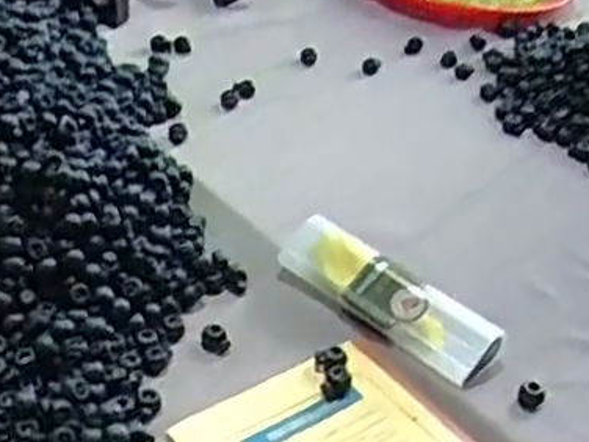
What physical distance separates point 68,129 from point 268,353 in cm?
21.2

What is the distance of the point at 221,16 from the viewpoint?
0.981 metres

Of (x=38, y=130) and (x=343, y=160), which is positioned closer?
(x=38, y=130)

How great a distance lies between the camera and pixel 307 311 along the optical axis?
61.9cm

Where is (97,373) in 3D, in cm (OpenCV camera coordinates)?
(-11.3, 8.8, 54.2)

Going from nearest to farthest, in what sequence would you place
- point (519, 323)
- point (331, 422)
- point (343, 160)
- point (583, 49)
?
1. point (331, 422)
2. point (519, 323)
3. point (343, 160)
4. point (583, 49)

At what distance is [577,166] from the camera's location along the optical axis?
803 mm

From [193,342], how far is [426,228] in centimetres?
20.7

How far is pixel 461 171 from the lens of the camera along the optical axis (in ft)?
2.521

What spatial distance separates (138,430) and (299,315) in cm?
14.4

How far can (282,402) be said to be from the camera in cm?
55.1

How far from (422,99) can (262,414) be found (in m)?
0.418

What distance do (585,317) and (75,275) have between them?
1.097 feet

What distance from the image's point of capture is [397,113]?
839 mm

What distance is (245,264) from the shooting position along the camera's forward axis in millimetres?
659

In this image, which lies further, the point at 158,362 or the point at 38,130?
the point at 38,130

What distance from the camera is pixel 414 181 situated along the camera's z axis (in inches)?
29.70

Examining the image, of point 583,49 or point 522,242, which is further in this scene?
point 583,49

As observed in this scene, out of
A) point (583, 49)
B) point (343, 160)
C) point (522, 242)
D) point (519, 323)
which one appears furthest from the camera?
point (583, 49)

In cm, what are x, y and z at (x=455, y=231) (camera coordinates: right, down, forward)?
(11.7, 0.8, 69.8)

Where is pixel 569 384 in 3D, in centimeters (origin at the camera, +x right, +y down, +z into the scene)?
(16.6, 9.9, 57.4)

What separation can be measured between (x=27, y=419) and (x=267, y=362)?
0.495 feet

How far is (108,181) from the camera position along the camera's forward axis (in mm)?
647
